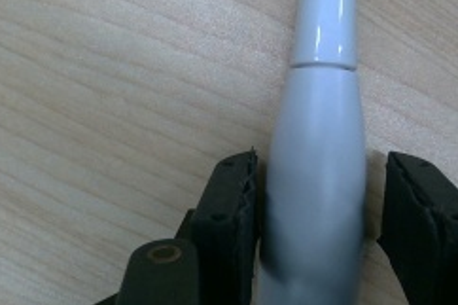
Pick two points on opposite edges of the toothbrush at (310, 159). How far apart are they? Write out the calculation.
Physical size ≈ 1.9 cm
Endpoints: (270, 156), (364, 163)
Size in pixels = sqrt((364 - 270)^2 + (163 - 156)^2) = 94 px
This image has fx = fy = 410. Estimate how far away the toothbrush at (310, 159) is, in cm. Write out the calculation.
Distance from the camera = focal length * physical size / size in pixels = 410 * 1.9 / 94 = 8.3 cm
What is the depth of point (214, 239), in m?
0.067
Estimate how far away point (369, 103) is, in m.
0.112
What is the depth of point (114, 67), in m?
0.108
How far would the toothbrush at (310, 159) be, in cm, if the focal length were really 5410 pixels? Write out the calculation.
Distance from the camera = focal length * physical size / size in pixels = 5410 * 1.9 / 94 = 109.4 cm
